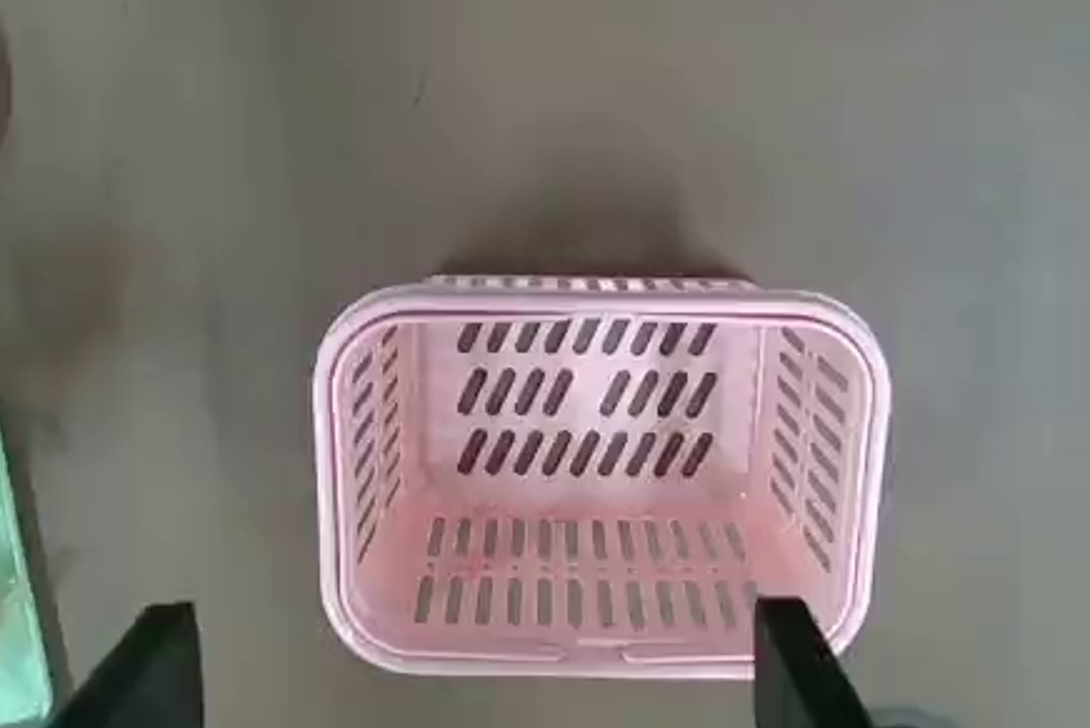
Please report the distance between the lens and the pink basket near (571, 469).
63.1 centimetres.
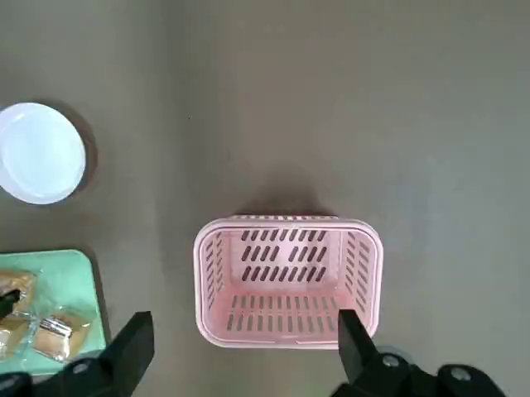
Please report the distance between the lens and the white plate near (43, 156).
59.9 centimetres.
